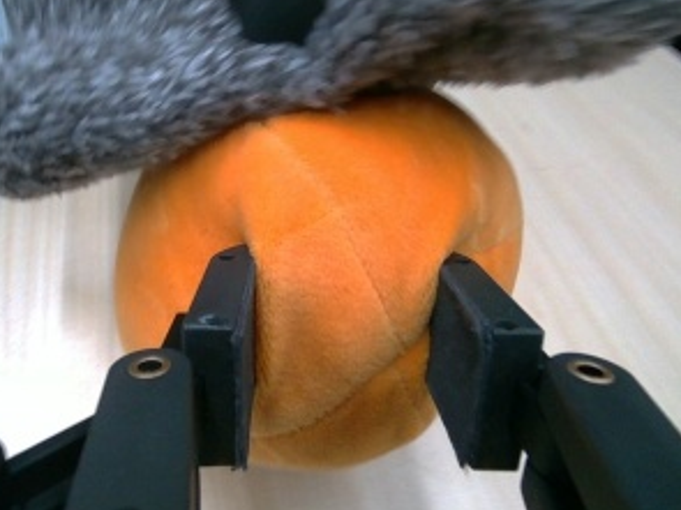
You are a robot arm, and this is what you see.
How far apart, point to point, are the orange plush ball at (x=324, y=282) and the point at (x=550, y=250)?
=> 24.8 cm
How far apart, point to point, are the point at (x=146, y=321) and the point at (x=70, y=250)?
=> 13.3 cm
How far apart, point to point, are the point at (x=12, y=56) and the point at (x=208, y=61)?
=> 4.8 cm
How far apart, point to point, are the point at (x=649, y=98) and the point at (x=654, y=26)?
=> 44.8 cm
